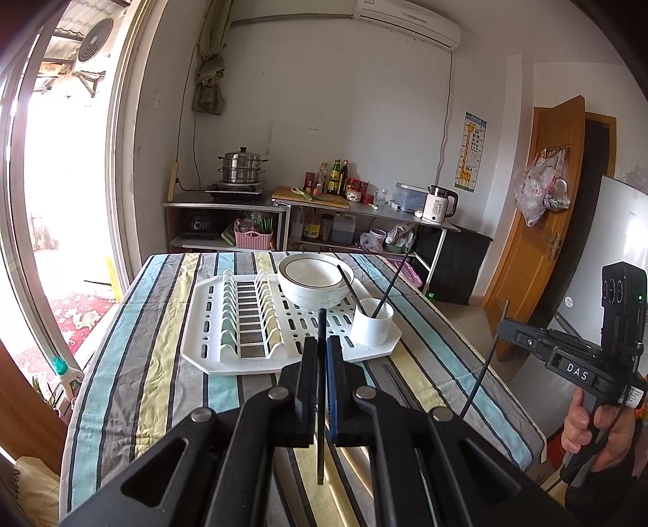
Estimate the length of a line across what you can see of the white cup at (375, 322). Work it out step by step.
Real span ≈ 6.7 cm
Edges: (353, 318), (390, 326)
Span in the image = √((390 - 353)² + (326 - 318)²) = 38 px
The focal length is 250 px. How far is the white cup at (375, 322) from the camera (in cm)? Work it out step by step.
Distance = focal length · real span / span in the image = 250 · 6.7 / 38 = 44.1 cm
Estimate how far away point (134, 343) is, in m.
0.34
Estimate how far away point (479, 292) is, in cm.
203.7
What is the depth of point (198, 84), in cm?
112.6
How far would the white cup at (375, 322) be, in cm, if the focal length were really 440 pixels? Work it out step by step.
Distance = focal length · real span / span in the image = 440 · 6.7 / 38 = 77.6 cm
